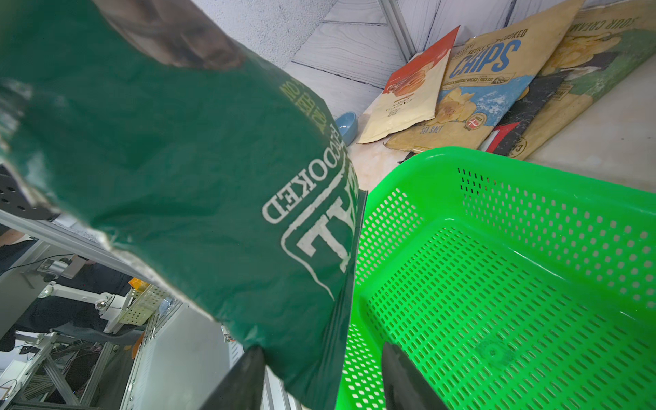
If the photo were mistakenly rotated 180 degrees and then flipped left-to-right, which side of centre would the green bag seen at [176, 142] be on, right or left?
Left

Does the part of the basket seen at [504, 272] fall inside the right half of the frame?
Yes

